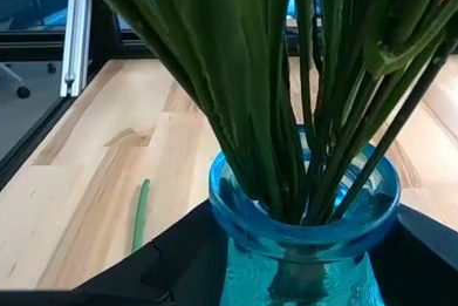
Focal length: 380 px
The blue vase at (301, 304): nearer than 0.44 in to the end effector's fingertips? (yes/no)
no
